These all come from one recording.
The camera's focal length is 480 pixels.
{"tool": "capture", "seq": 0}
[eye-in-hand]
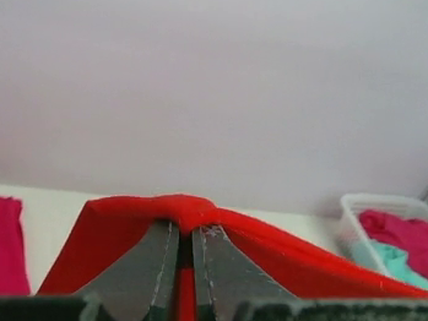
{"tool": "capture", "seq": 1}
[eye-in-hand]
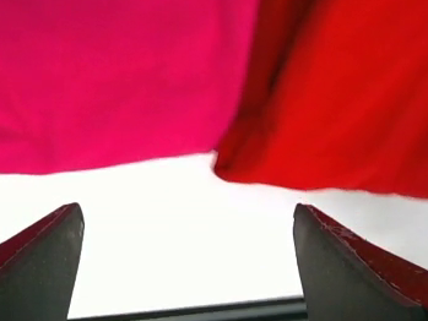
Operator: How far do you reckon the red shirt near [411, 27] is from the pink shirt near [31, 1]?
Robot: roughly 20 cm
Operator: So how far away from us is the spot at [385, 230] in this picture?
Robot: roughly 47 cm
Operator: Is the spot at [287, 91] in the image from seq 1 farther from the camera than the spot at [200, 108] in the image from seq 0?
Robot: nope
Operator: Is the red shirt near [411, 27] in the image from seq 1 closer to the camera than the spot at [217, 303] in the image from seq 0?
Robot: nope
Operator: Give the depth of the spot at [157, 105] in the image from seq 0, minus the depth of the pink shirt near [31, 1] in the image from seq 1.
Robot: 63 cm
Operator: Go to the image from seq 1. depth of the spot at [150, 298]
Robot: roughly 43 cm
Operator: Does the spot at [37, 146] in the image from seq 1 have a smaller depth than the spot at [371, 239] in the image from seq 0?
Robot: yep
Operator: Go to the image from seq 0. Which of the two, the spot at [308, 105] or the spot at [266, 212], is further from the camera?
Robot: the spot at [266, 212]
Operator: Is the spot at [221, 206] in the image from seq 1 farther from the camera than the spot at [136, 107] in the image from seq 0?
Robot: nope
